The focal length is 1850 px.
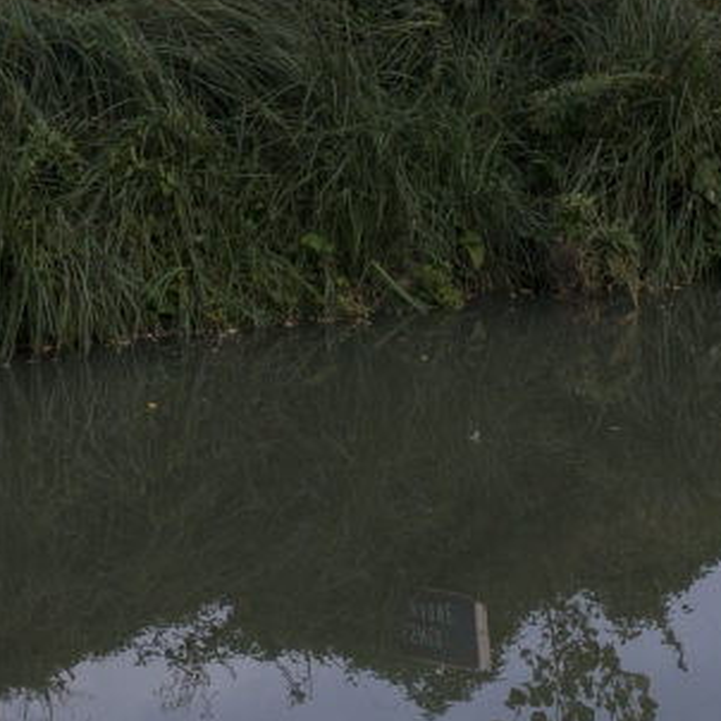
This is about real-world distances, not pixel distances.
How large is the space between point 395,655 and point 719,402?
9.79 ft

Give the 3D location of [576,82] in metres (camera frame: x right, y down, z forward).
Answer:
(1.18, -1.52, 10.08)

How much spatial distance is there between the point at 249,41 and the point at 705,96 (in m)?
2.57

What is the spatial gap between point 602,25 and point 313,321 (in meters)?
2.75

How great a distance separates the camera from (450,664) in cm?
579

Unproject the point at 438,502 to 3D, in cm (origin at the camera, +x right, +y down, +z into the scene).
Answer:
(30, 54, 714)

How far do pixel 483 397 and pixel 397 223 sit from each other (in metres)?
1.59

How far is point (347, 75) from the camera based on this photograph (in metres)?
9.83

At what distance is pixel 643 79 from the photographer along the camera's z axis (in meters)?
10.2

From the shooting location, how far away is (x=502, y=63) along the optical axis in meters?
10.6

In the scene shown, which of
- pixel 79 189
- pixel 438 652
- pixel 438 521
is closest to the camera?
pixel 438 652

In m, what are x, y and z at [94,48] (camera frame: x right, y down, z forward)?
(-1.38, -1.62, 9.49)

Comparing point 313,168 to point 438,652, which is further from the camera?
point 313,168

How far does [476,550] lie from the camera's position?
21.9ft

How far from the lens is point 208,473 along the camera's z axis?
742cm

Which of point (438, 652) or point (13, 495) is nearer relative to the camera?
point (438, 652)

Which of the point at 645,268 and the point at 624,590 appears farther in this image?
the point at 645,268

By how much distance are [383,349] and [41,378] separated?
166cm

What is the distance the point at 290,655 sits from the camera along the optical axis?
19.3 feet

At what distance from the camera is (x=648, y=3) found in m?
10.7

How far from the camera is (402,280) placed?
9.64m

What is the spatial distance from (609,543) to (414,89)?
425 cm

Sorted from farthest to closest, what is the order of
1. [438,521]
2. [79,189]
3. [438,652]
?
1. [79,189]
2. [438,521]
3. [438,652]
